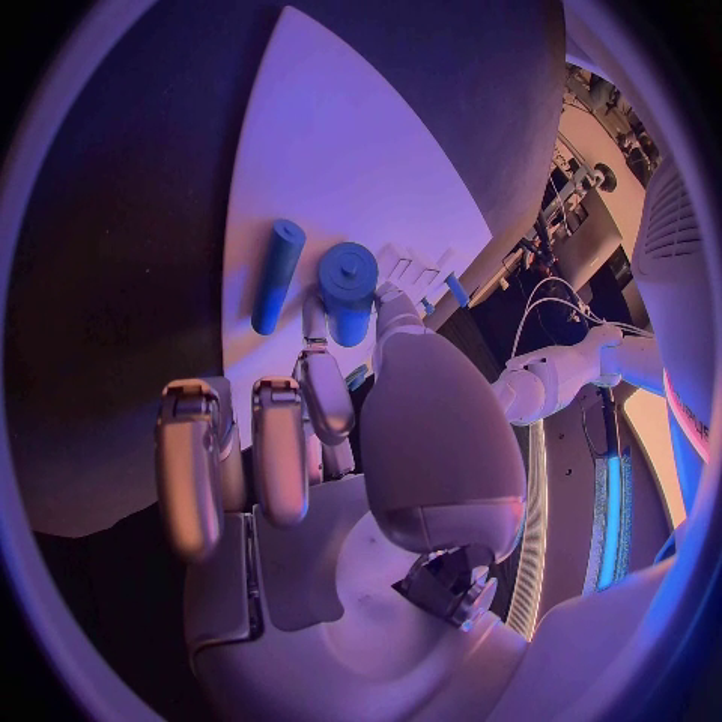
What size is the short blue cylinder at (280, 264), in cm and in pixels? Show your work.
Actual size ≈ 4.9 cm
Opposite edges: (263, 334), (291, 222)
Apparent size = sqrt((291 - 263)^2 + (334 - 222)^2) = 115 px
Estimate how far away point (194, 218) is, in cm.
5.5
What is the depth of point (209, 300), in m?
0.086
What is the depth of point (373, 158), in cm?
7.9
